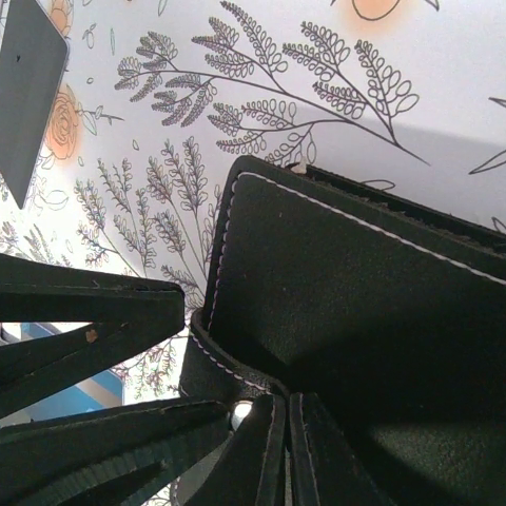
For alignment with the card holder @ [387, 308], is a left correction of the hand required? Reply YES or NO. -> NO
